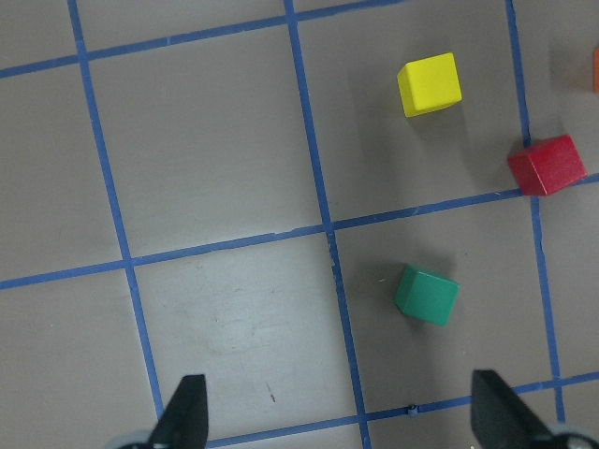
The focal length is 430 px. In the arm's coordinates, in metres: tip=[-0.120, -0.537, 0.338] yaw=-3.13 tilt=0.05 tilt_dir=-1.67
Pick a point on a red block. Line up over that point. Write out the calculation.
Red block: pixel (547, 166)
Going straight down, the gripper lands at: (313, 257)
Error right in the image ≈ 0.245 m
Error up in the image ≈ 0.097 m
Image right, in the arm's axes = (cos(yaw), sin(yaw)) = (cos(-3.13), sin(-3.13)) = (-1.000, -0.012)
Image up, in the arm's axes = (-sin(yaw), cos(yaw)) = (0.012, -1.000)
Move = error right * image right + error up * image up = 0.245 * (-1.000, -0.012) + 0.097 * (0.012, -1.000) = (-0.244, -0.100) m
Target = tip + move = (-0.120, -0.537) + (-0.244, -0.100) = (-0.364, -0.637) m
Length of the move = sqrt((-0.244)^2 + (-0.100)^2) = 0.264 m
Lined up before moving (within 0.02 m)? 0.264 >= 0.02, so no
